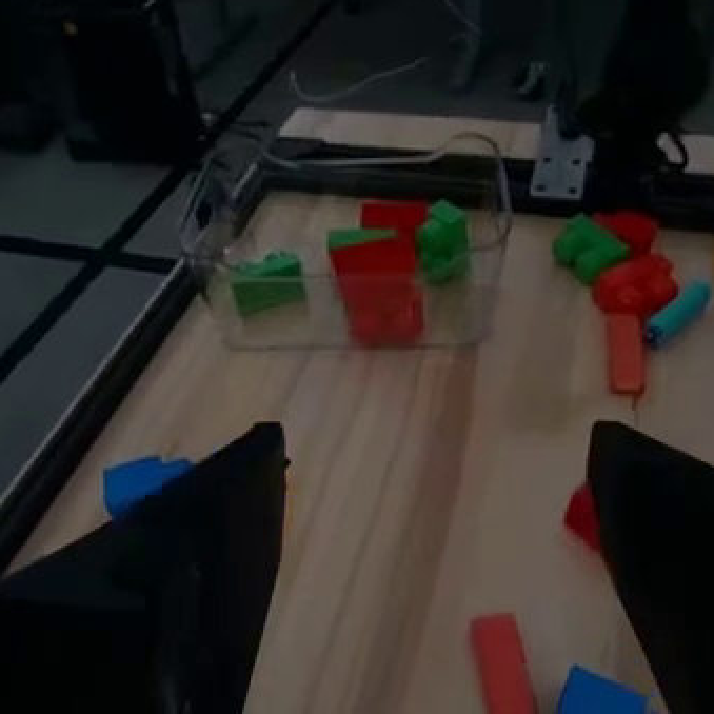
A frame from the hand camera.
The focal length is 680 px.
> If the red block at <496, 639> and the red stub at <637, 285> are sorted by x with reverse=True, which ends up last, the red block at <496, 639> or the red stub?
the red block
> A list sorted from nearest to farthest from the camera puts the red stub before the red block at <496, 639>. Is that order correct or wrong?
wrong
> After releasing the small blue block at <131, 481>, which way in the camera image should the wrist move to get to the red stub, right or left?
right
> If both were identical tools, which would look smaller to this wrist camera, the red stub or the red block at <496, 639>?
the red stub
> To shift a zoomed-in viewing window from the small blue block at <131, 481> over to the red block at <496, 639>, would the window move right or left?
right
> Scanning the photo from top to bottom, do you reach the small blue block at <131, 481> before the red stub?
no
